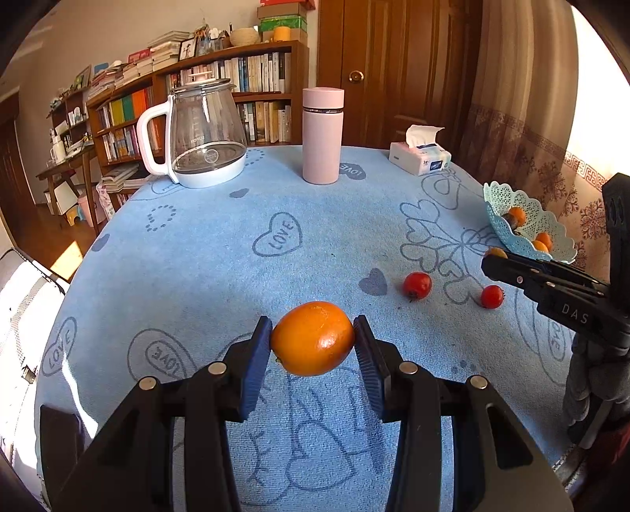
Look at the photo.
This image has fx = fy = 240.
A grasp on the orange seen at <314, 338> requires a jaw opening of about 38 mm.
In terms of distance to the camera, between the orange seen at <314, 338> and the pink flask the larger belongs to the pink flask.
Of the blue cloth and the tissue pack seen at <432, 157>, the one with the larger depth is the tissue pack.
